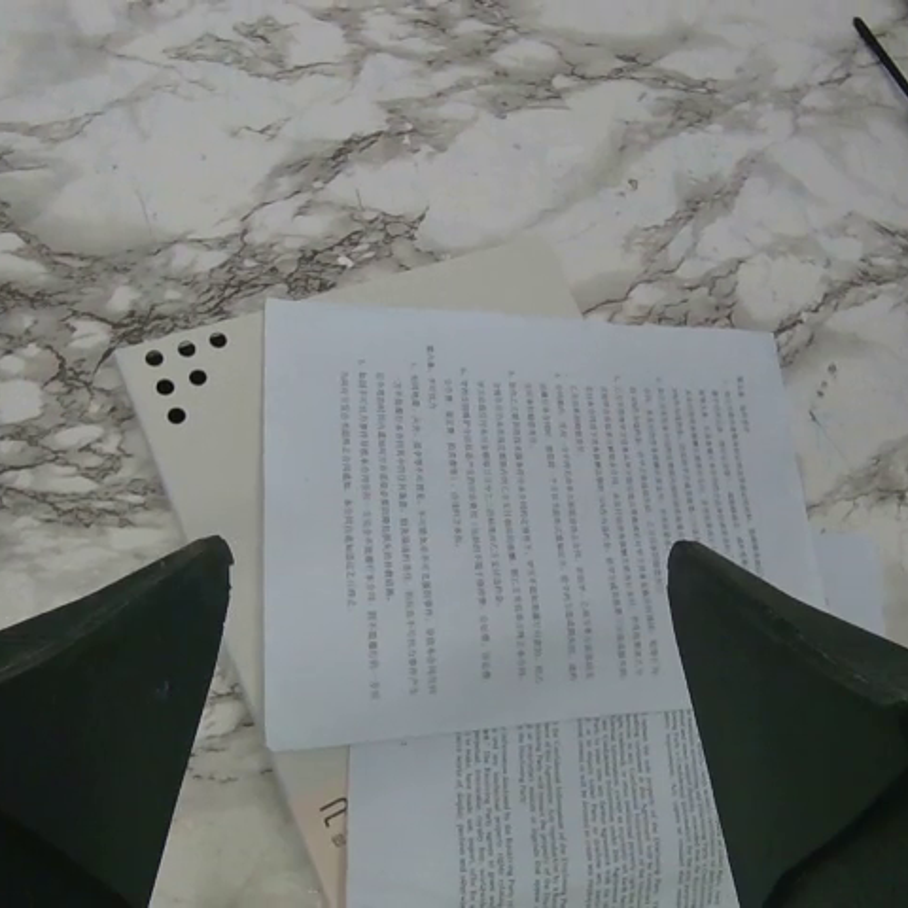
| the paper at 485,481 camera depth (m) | 0.375 |
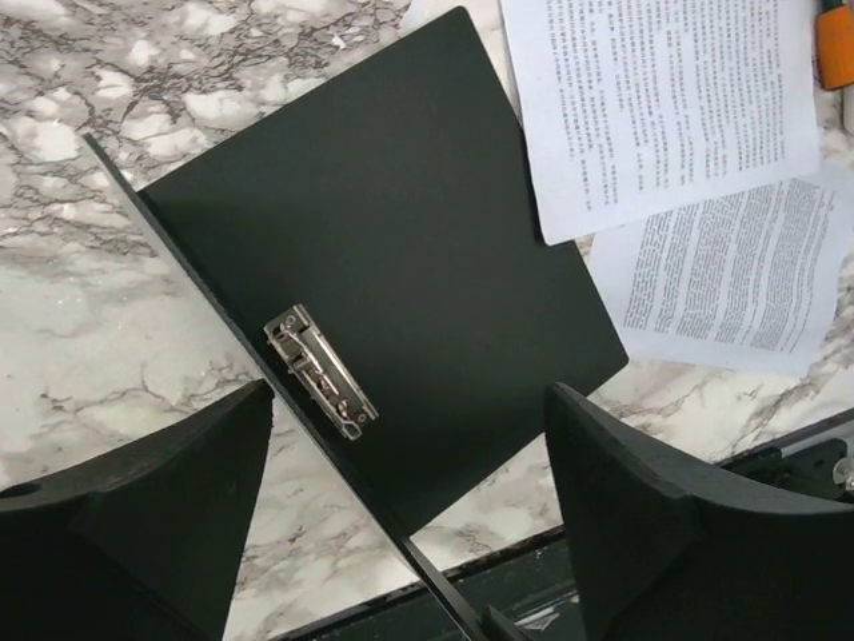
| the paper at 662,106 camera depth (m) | 0.414 |
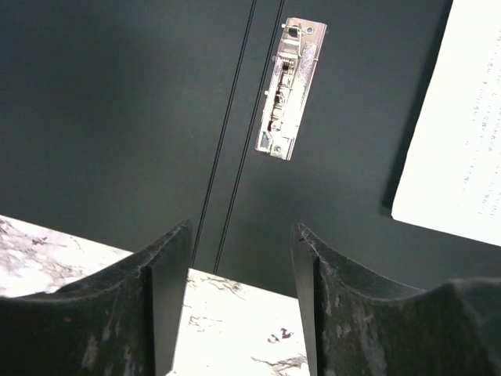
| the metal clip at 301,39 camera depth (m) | 0.217 |
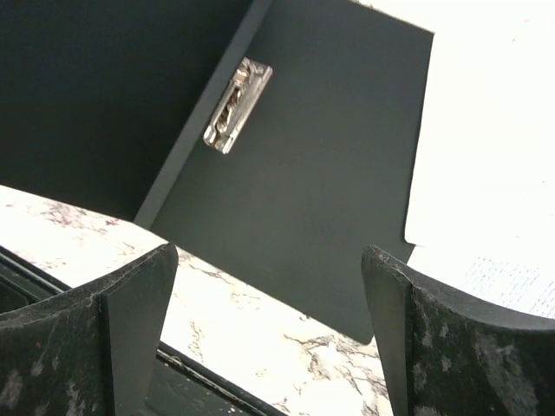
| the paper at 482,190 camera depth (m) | 0.313 |
